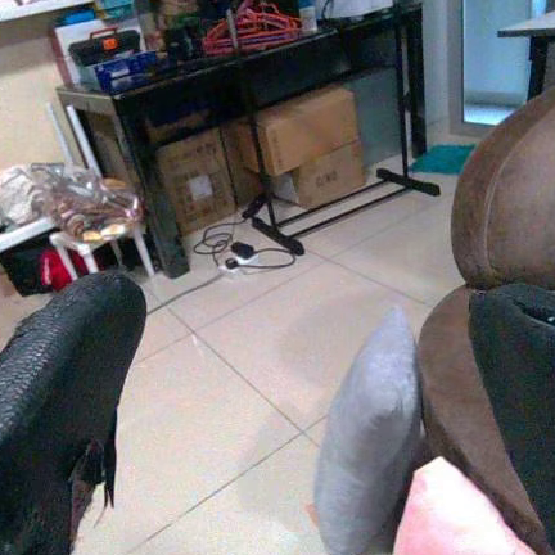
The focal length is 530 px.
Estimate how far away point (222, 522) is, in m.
1.070
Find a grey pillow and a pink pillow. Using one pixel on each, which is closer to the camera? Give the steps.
Grey pillow: at (374, 422), depth ~ 77.7 cm
Pink pillow: at (454, 531), depth ~ 63.6 cm
Depths: 63.6 < 77.7
Answer: pink pillow
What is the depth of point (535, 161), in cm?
84.9
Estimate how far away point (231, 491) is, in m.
1.131
